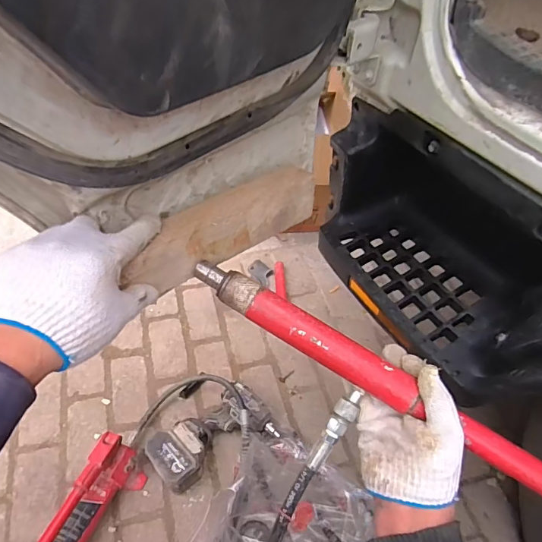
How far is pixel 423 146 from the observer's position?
0.625 m

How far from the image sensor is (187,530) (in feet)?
2.713

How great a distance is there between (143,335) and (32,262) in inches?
32.83

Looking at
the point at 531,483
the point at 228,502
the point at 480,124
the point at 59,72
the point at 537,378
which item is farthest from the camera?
the point at 228,502

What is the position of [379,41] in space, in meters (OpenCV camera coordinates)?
(0.147, -0.305, 0.634)

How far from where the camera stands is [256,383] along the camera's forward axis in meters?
1.062

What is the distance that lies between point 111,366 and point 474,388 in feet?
2.771

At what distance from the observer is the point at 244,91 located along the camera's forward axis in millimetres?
450

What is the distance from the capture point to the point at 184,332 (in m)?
1.163

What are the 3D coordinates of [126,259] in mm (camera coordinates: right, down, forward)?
(-127, -8, 393)

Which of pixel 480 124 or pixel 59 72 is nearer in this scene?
pixel 59 72

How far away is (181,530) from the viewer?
826 mm

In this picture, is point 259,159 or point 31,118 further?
point 259,159

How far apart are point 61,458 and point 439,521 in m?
0.826

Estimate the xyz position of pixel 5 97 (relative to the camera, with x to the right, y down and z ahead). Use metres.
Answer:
(-0.163, -0.105, 0.287)

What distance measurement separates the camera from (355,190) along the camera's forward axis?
824mm

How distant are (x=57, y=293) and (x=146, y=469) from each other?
0.692m

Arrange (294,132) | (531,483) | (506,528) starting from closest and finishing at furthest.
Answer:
1. (531,483)
2. (294,132)
3. (506,528)

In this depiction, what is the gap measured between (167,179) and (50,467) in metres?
0.752

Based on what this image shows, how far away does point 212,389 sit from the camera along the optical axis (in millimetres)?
1042

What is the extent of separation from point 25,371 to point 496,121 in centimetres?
54.1

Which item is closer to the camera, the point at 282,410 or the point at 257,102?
the point at 257,102

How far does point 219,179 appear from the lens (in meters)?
0.533
